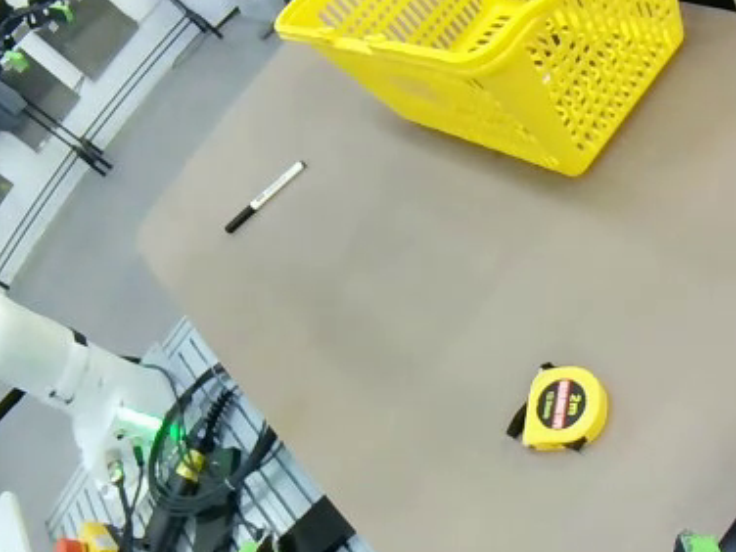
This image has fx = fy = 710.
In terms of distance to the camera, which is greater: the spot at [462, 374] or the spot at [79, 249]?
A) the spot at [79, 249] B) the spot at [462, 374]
A

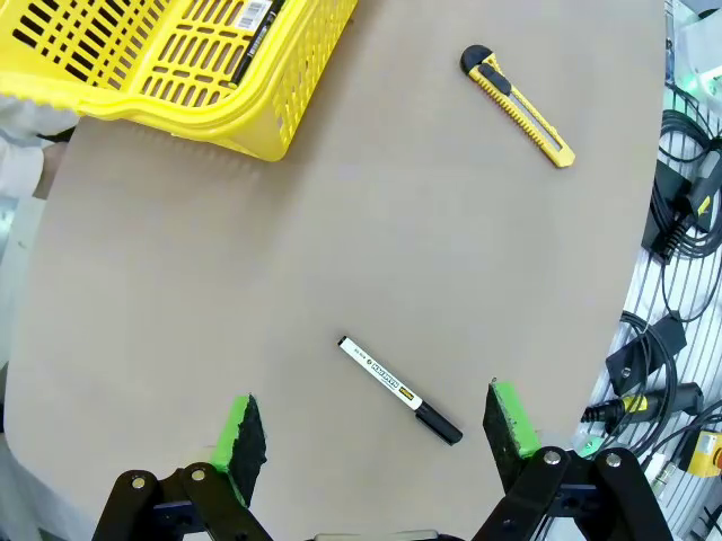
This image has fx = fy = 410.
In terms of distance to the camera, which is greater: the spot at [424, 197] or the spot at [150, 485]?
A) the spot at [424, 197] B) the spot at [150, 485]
A

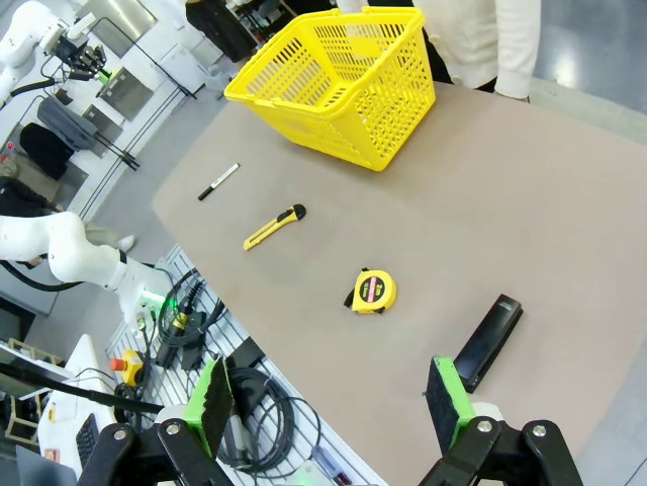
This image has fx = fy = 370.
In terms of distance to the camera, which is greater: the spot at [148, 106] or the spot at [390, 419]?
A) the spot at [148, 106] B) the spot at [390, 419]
A

